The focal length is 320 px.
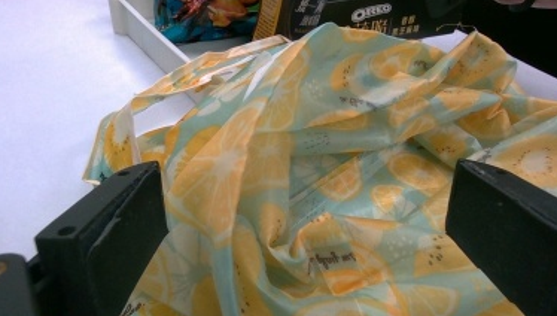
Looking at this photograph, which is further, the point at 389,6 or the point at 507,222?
the point at 389,6

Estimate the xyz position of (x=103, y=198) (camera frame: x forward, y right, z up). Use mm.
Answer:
(73, -40, -9)

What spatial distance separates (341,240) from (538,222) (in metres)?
0.08

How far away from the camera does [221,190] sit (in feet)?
0.36

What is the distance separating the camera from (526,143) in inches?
8.46

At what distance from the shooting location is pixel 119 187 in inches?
3.05

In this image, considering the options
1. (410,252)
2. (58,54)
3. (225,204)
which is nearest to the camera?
(225,204)

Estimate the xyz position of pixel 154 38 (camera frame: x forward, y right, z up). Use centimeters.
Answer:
(26.6, -10.4, 10.0)

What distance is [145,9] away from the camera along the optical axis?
336 mm

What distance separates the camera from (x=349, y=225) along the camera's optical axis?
141 millimetres

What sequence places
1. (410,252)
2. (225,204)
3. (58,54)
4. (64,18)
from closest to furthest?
(225,204), (410,252), (58,54), (64,18)

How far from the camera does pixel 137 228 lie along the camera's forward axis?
0.259ft

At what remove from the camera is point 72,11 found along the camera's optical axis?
33.1 cm

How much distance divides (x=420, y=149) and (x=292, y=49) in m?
0.17

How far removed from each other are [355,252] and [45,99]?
0.24 meters

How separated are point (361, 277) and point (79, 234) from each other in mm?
111

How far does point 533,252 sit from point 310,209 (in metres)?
0.14

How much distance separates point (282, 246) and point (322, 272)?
0.02 meters

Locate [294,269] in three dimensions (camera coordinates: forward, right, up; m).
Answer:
(0.130, 0.006, -0.045)

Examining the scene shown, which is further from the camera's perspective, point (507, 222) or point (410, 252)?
point (410, 252)

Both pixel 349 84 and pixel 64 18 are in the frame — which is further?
pixel 64 18

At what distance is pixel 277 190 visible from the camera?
15.0 centimetres

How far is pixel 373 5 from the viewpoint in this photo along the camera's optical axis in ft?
1.05
